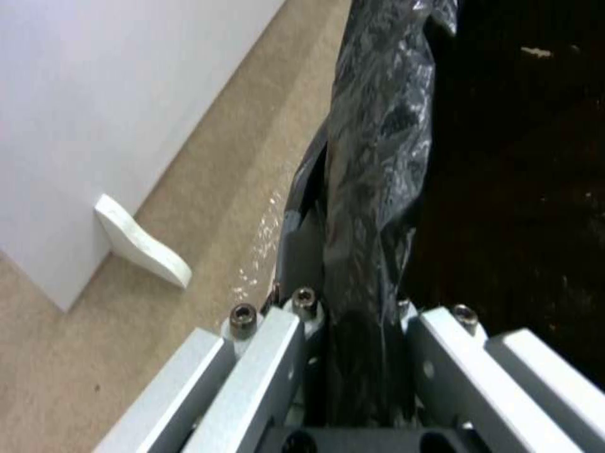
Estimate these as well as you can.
Say the depth of the spot at pixel column 34, row 324. Measure in inches. Digits only. -> 18.7
Say the depth of the spot at pixel column 292, row 19. Measure in inches. Digits only. -> 36.5
Say the depth of the spot at pixel column 208, row 210. Measure in inches. Digits only. -> 23.7
